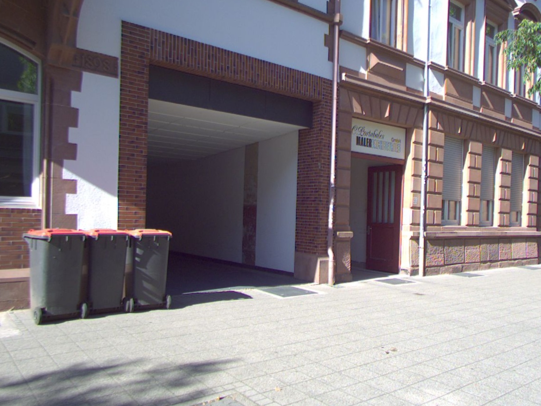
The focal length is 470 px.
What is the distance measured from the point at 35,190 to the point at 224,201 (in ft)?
20.7

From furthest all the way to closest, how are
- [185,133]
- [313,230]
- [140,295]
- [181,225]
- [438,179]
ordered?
[181,225] → [438,179] → [185,133] → [313,230] → [140,295]

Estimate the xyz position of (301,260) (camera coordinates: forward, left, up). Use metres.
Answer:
(9.80, -0.64, -1.16)

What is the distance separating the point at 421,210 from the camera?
11.4 m

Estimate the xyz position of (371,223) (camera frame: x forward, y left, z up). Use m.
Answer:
(12.18, -2.62, -0.50)

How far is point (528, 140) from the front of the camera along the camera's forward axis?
14508 millimetres

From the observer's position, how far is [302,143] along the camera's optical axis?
9875 millimetres

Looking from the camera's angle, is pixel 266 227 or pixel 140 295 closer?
pixel 140 295

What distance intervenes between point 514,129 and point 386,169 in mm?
4875

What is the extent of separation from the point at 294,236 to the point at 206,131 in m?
2.94

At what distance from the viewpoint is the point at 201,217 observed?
44.4 feet

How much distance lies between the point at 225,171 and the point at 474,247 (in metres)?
7.03

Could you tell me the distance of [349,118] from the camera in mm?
9846

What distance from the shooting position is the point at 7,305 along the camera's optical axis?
6128 mm

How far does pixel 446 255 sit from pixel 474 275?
89cm

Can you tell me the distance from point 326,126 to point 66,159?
16.0ft

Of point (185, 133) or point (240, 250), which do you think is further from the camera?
point (240, 250)

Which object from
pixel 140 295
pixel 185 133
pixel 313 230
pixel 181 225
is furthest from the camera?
pixel 181 225

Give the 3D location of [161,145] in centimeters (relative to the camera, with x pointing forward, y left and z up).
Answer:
(1209, 273, 138)

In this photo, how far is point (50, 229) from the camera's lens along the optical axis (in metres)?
5.63

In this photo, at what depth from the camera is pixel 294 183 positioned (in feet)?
33.9

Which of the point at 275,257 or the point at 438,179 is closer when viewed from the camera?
the point at 275,257

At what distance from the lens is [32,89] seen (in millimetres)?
6912
